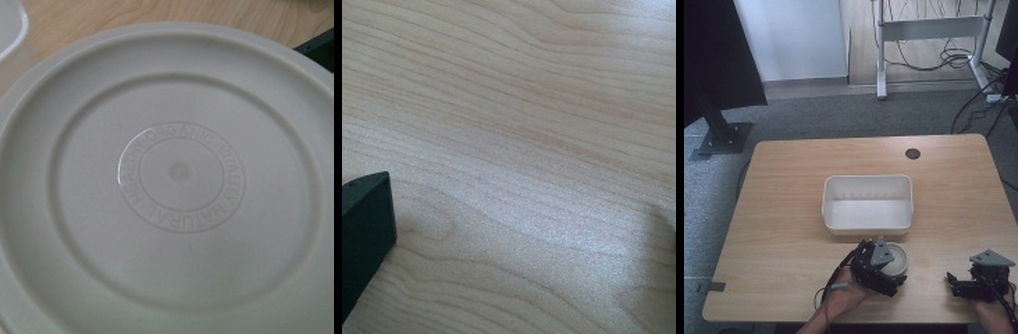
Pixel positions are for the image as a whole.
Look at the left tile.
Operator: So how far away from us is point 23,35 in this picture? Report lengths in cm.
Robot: Roughly 12.6 centimetres.
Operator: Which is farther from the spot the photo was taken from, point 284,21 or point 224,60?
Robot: Point 284,21.
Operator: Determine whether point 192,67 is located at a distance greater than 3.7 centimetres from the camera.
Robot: Yes.
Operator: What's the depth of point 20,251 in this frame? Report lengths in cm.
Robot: Roughly 5.9 centimetres.
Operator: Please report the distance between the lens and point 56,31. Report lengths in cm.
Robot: Roughly 21.4 centimetres.
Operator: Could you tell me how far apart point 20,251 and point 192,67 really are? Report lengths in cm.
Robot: Roughly 6.8 centimetres.
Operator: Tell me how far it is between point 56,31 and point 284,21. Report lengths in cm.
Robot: Roughly 16.5 centimetres.
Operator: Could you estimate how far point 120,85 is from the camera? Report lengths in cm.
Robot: Roughly 8.7 centimetres.
